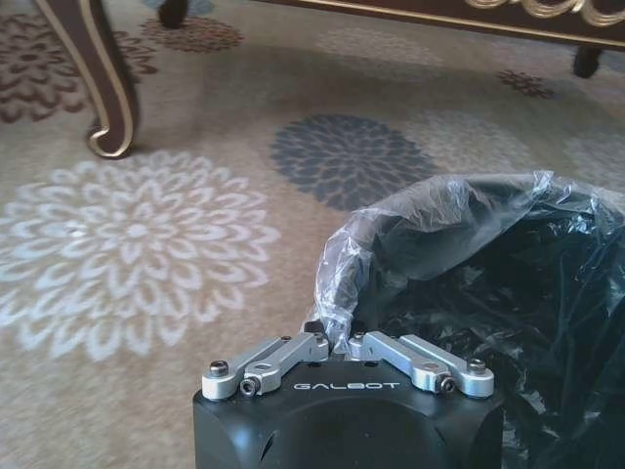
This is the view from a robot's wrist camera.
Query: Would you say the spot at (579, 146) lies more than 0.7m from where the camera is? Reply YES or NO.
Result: YES
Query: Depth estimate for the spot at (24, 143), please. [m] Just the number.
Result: 0.726
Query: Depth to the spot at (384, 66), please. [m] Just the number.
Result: 1.239
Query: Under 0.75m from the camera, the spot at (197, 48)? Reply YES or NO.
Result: NO
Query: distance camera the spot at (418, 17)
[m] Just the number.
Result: 0.599
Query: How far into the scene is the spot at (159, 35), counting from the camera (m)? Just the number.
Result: 1.138
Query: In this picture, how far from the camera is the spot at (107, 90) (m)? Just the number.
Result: 0.644
